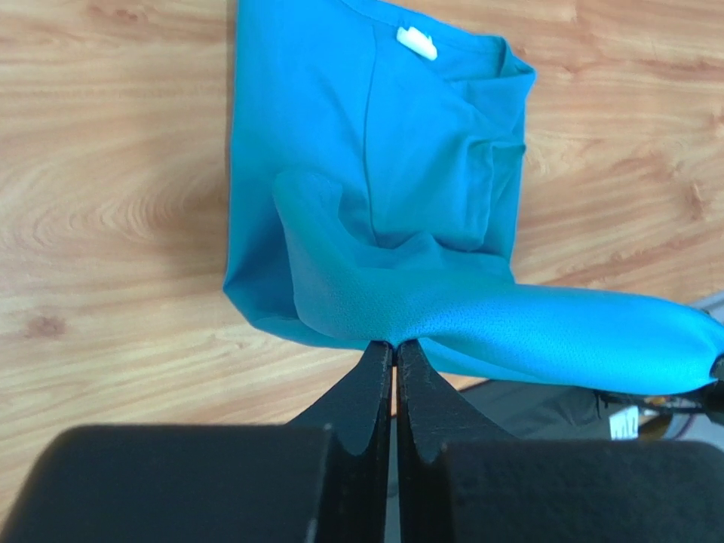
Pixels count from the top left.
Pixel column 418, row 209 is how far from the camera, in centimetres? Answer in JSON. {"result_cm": 34.5}
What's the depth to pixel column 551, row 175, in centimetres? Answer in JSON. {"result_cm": 41.0}
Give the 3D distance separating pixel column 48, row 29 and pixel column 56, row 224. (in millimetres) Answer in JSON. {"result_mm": 95}
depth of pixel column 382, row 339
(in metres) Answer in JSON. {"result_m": 0.132}
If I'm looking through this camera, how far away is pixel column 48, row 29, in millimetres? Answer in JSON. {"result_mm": 249}
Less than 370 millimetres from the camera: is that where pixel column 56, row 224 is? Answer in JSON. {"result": true}
